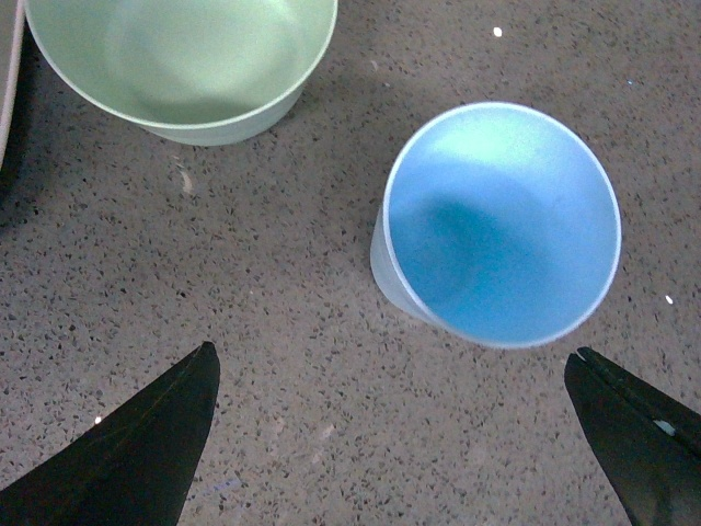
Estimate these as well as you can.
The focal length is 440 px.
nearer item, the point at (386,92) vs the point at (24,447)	point at (24,447)
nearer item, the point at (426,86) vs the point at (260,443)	point at (260,443)
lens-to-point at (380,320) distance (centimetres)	21
